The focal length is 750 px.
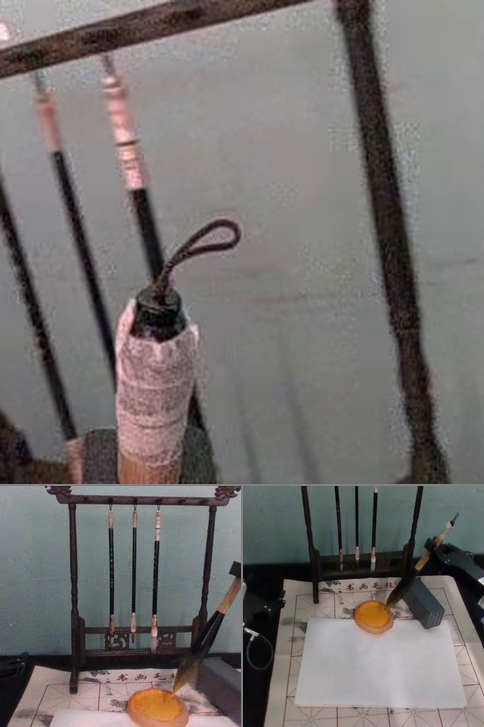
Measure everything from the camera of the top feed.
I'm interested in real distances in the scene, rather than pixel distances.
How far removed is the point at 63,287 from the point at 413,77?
29.6 cm

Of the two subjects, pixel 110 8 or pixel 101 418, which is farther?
pixel 101 418

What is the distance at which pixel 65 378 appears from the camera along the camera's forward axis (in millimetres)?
585

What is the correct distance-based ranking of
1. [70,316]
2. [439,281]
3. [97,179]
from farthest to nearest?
[70,316] → [97,179] → [439,281]

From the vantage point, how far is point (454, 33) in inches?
14.63

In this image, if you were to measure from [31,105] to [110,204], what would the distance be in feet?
0.291

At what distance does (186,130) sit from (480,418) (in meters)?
0.233

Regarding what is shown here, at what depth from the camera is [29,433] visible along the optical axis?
0.630m

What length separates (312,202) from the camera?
437 mm

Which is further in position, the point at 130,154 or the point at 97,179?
the point at 97,179

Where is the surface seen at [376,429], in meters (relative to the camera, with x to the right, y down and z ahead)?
(0.079, 0.114, 0.478)

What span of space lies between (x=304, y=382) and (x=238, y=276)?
7.9cm

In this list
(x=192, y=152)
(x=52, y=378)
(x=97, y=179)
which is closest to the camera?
(x=52, y=378)

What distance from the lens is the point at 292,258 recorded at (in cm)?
45.7

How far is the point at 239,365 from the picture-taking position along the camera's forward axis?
50.7 cm

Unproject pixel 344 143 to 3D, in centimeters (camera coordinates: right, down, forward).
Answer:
(5.4, -5.3, 41.6)

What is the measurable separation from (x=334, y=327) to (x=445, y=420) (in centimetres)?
7.9

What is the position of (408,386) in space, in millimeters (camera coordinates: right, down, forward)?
(65, 58, 317)

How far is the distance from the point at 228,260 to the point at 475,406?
0.161m

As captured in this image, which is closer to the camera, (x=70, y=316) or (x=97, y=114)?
(x=97, y=114)

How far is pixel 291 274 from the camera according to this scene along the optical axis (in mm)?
462

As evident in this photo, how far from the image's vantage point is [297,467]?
518 mm

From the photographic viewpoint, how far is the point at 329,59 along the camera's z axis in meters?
0.401
